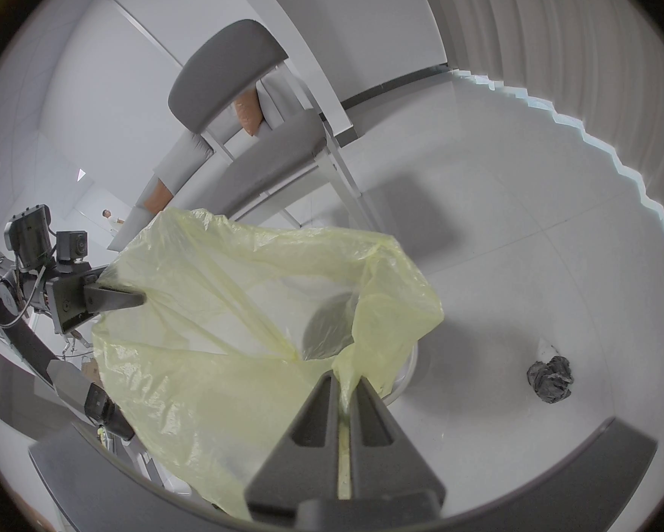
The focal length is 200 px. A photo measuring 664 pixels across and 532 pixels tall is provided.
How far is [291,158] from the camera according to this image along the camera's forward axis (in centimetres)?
32.2

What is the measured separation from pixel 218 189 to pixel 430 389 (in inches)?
30.37

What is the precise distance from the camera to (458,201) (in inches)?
23.36

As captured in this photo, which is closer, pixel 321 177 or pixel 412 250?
pixel 321 177

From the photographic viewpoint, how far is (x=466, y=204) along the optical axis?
57.4 cm

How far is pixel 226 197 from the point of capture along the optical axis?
397mm

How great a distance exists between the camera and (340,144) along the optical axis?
1.15 m

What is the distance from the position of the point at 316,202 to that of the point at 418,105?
1011 millimetres

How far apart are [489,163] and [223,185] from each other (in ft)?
3.11

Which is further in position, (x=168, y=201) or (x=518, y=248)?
(x=168, y=201)

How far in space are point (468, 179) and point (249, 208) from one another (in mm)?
751

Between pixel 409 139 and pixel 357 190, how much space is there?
45.4 centimetres

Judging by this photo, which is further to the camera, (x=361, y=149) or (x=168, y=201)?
(x=168, y=201)

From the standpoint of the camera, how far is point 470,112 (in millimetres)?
776

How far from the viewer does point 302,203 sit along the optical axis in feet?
3.47

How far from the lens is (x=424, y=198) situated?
0.67 meters

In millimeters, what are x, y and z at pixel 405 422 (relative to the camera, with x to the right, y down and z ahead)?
(181, 392, 389)

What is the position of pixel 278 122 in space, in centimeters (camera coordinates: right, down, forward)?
(-31.1, -81.4, 95.5)

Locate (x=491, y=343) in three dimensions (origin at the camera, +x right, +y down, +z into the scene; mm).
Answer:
(392, 190, 373)

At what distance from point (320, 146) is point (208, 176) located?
131.2 cm

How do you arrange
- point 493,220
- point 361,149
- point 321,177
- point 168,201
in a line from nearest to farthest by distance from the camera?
point 321,177 < point 493,220 < point 361,149 < point 168,201

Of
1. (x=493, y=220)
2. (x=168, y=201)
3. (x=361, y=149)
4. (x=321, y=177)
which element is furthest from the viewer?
(x=168, y=201)

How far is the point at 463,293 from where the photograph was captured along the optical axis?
1.527ft
